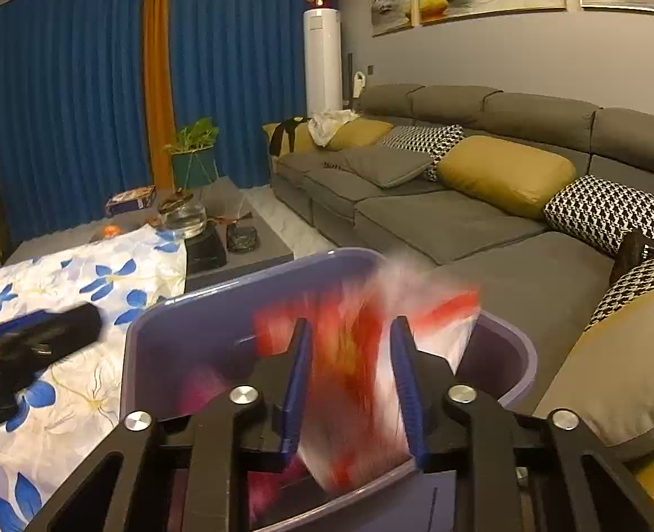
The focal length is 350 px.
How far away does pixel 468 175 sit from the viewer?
1.441m

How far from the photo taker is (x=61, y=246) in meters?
2.285

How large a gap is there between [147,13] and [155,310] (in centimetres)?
335.3

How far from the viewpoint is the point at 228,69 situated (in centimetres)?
276.7

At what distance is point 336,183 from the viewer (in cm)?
176.0

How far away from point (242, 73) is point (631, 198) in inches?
124.58

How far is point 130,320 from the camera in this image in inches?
13.49

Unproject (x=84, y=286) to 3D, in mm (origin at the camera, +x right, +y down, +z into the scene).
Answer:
(-351, 35, 411)

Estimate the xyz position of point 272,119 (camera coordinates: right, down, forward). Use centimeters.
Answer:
(-55.1, -141.2, 314.0)

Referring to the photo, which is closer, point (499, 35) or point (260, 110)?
point (499, 35)

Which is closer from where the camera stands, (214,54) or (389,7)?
(389,7)

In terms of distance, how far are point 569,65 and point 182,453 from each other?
6.402 feet

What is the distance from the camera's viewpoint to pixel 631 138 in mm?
899

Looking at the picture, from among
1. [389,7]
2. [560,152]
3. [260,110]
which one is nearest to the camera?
[560,152]

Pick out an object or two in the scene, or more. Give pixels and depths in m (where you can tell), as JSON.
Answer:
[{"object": "grey sofa", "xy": [464, 209], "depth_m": 1.347}, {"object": "purple bin", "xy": [166, 345], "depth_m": 0.283}, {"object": "glass jar", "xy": [181, 214]}]

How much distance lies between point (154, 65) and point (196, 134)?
1978 mm

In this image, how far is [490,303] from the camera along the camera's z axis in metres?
0.753

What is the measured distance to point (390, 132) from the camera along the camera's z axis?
2.134 m
